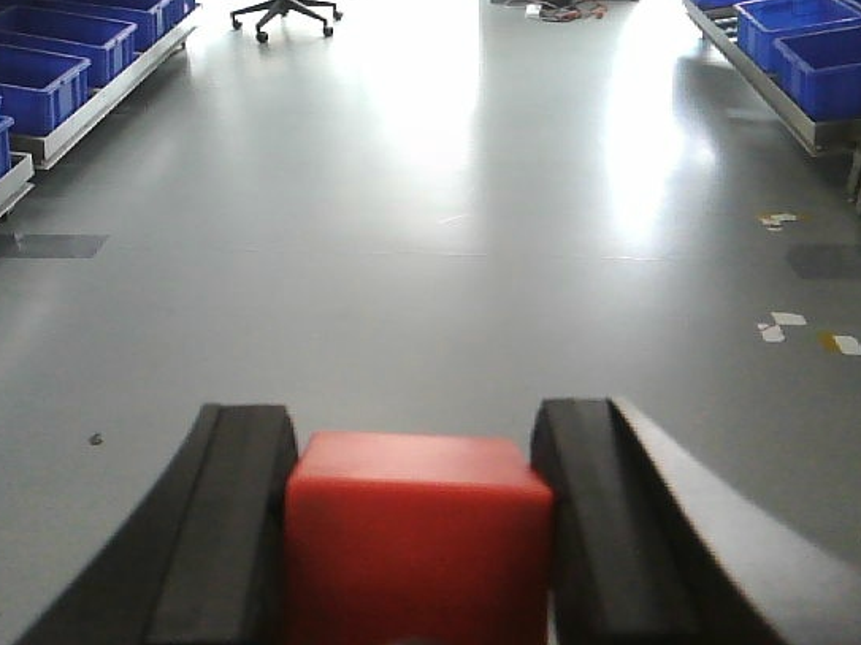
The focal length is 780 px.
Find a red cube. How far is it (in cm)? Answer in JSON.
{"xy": [419, 534], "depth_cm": 9.5}
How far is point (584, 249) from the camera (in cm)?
216.4
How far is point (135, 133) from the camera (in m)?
3.080
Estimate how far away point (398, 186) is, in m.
2.569
